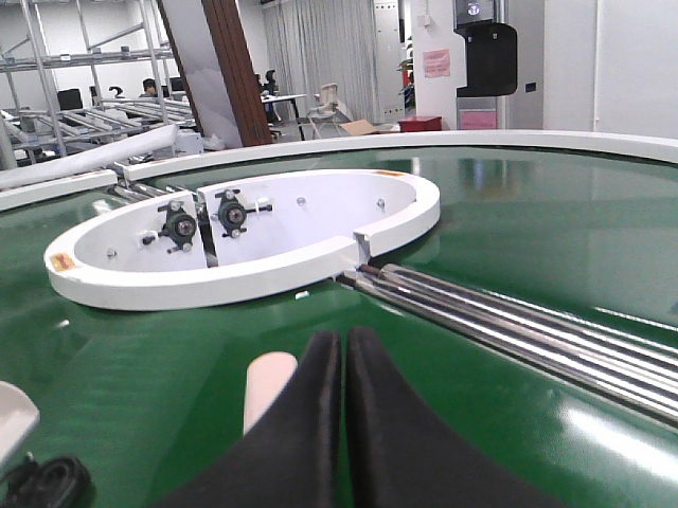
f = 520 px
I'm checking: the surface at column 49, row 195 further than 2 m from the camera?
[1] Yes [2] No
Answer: [2]
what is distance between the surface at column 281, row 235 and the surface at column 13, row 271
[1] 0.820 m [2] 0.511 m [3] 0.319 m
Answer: [2]
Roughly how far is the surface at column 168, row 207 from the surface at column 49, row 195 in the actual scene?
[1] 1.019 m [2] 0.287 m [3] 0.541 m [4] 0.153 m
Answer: [3]
